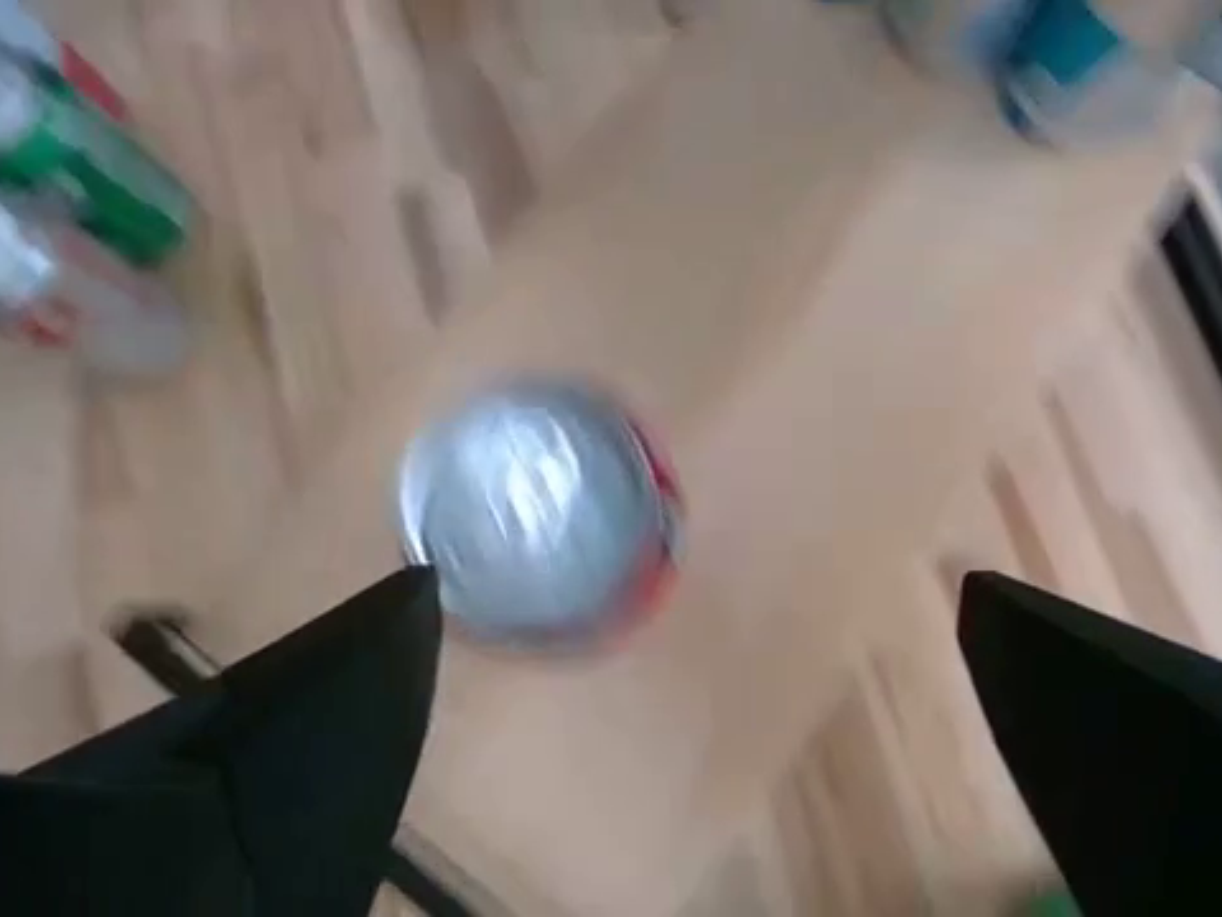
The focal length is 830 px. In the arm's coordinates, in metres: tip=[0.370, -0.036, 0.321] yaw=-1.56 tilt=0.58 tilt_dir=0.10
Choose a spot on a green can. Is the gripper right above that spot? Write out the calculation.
Green can: pixel (8, 123)
Spot straight below the gripper: (703, 625)
Gap right in the image ≈ -0.306 m
Gap up in the image ≈ 0.215 m
Image right, in the arm's axes = (cos(yaw), sin(yaw)) = (cos(-1.56), sin(-1.56)) = (0.011, -1.000)
Image up, in the arm's axes = (-sin(yaw), cos(yaw)) = (1.000, 0.011)
Move = gap right × image right + gap up × image up = -0.306 × (0.011, -1.000) + 0.215 × (1.000, 0.011) = (0.212, 0.308) m
Target = tip + move = (0.370, -0.036) + (0.212, 0.308) = (0.582, 0.272) m
Distance to move = √(0.212² + 0.308²) = 0.374 m
Lined up (within 0.02 m)? 0.374 ≥ 0.02, so no
